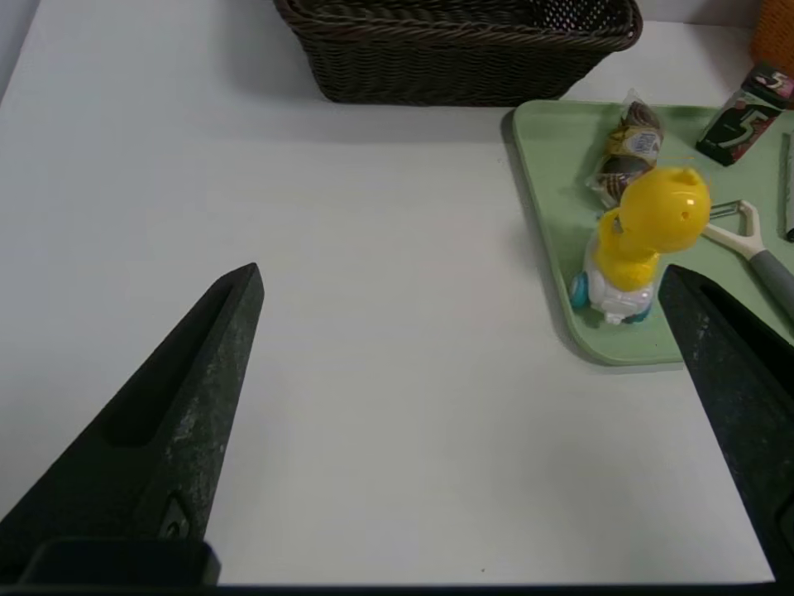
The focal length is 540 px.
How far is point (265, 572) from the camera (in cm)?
29.1
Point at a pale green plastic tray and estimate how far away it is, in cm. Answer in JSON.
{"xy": [563, 129], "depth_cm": 50.3}
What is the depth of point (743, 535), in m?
0.34
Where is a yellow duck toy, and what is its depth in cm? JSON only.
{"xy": [659, 220], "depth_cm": 31.9}
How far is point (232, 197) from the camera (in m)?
0.41
